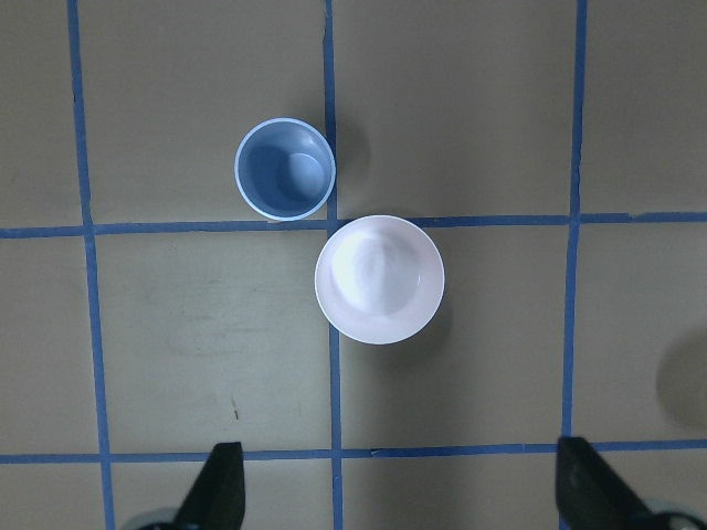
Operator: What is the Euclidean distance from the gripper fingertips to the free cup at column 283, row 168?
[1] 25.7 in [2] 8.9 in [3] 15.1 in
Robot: [3]
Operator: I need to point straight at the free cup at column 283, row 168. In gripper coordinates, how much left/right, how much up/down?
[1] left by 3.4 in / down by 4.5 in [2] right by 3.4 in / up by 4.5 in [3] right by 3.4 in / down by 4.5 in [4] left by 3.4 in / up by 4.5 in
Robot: [4]
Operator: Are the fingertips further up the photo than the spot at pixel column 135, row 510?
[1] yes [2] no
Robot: [1]
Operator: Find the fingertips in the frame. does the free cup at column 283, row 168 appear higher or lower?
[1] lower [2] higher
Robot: [2]
